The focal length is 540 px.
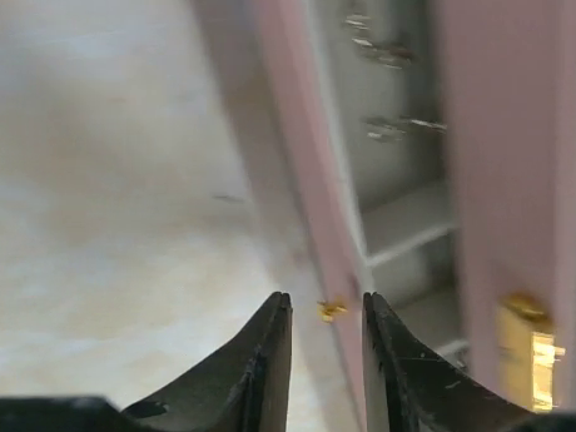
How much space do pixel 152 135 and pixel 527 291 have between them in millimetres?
111

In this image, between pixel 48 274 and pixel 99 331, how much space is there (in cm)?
2.5

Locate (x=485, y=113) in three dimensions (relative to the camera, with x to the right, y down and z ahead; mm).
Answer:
(50, -26, 134)

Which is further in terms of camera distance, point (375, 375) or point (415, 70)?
point (415, 70)

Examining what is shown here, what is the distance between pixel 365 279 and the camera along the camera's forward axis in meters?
0.156

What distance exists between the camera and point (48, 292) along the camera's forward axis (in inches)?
6.20

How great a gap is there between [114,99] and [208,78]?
0.081 ft

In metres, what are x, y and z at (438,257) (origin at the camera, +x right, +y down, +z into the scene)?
(0.051, 0.014, 0.179)

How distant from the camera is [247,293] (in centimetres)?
18.1

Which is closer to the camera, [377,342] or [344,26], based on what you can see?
[377,342]

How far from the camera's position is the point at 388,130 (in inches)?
6.35

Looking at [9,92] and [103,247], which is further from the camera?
[103,247]

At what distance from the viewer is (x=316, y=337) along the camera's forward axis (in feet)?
0.657

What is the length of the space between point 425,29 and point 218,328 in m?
0.114

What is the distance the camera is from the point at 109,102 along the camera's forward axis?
0.466ft

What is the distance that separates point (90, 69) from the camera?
13.7cm

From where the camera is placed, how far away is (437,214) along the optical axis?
0.547 ft

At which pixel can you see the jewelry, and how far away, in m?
(386, 50), 0.152 m
